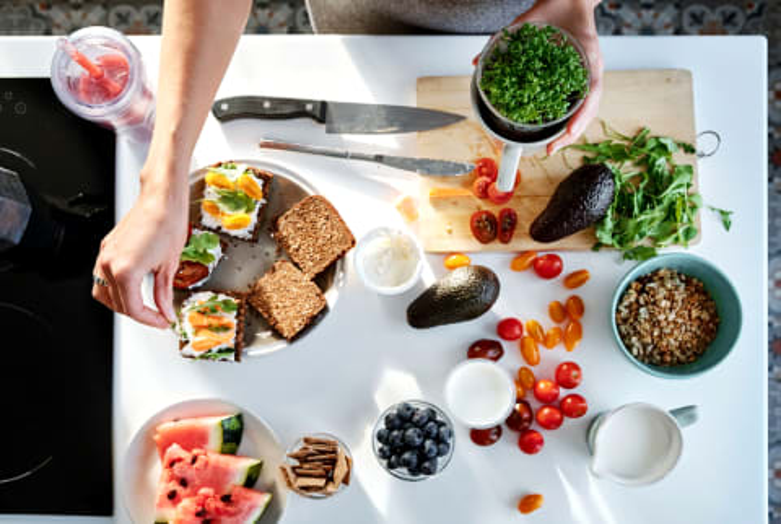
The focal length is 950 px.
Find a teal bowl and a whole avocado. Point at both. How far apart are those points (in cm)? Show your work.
Teal bowl: at (721, 305), depth ≈ 109.7 cm
Whole avocado: at (456, 298), depth ≈ 107.9 cm
Difference across the image ≈ 30.8 cm
Depth difference = 109.7 − 107.9 = 1.8 cm
Straight-line distance = √(difference across the image² + depth difference²) = √(30.8² + 1.8²) = 30.9 cm
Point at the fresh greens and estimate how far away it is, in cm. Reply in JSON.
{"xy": [646, 194], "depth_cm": 111.9}
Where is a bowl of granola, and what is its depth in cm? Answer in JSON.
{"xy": [676, 316], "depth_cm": 110.5}
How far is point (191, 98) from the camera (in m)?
0.954
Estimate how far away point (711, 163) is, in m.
1.142
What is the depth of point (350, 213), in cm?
115.4
